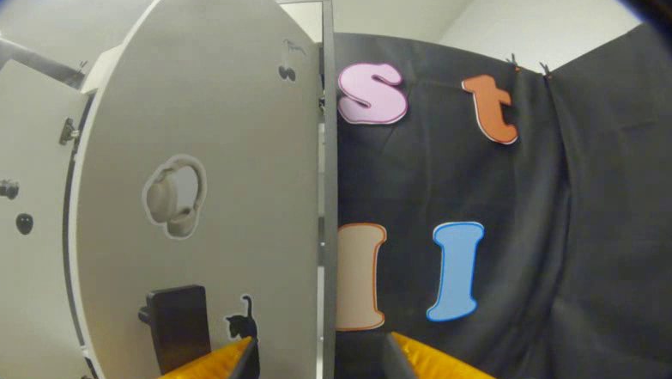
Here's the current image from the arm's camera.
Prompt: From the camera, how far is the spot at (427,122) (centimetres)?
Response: 76.3 centimetres

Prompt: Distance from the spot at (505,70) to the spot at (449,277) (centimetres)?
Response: 90.2 centimetres

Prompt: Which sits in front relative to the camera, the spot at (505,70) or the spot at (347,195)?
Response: the spot at (347,195)

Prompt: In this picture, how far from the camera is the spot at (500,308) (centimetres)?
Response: 67.7 centimetres

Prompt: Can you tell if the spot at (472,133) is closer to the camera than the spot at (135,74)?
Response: no

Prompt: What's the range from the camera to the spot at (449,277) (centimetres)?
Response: 69.2 centimetres

